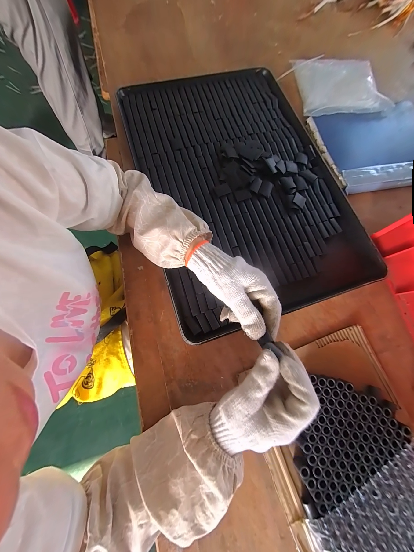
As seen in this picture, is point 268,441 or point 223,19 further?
point 223,19

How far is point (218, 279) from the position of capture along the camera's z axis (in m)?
0.22

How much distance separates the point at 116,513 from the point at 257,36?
1104 mm

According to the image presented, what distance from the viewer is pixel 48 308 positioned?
0.687ft

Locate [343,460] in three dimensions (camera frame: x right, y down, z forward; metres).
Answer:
(0.192, 0.259, 0.250)

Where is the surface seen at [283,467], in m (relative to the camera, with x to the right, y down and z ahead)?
(0.112, 0.278, 0.259)

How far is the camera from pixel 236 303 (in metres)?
0.22

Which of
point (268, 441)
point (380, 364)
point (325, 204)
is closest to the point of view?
point (268, 441)

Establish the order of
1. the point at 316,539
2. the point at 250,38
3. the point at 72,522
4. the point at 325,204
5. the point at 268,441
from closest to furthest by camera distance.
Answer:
1. the point at 268,441
2. the point at 72,522
3. the point at 316,539
4. the point at 325,204
5. the point at 250,38

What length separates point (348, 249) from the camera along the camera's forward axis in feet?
1.13

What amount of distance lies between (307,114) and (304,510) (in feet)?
2.47

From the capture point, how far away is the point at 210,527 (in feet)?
0.62

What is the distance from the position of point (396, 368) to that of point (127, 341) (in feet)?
1.65

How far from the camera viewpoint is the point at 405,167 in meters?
0.40

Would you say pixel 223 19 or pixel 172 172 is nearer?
pixel 172 172

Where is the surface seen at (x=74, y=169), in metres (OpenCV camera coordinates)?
(-0.157, -0.126, 0.211)

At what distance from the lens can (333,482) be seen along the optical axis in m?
0.24

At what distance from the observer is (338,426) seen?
26.2cm

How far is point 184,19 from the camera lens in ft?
1.76

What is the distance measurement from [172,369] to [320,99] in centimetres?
68.6

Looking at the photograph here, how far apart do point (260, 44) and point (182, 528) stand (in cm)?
105.4

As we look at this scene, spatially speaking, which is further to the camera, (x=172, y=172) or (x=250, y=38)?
(x=250, y=38)

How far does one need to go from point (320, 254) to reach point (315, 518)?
37.8cm
